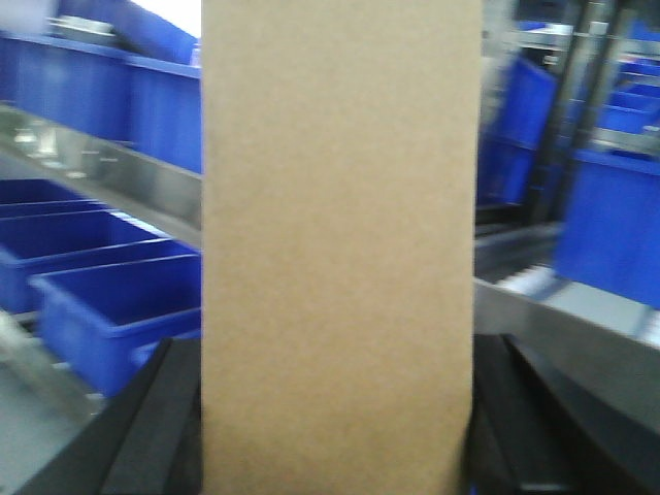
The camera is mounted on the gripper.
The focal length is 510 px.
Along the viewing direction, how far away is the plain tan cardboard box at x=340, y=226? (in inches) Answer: It's 4.0 in away.
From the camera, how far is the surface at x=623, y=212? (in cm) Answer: 69.0 cm.
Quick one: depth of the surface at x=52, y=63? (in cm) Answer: I'd say 103.2 cm.
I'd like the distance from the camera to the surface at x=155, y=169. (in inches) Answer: 32.7 in.
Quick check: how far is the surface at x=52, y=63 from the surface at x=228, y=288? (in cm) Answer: ~113.3 cm
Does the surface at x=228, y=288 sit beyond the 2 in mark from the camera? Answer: Yes
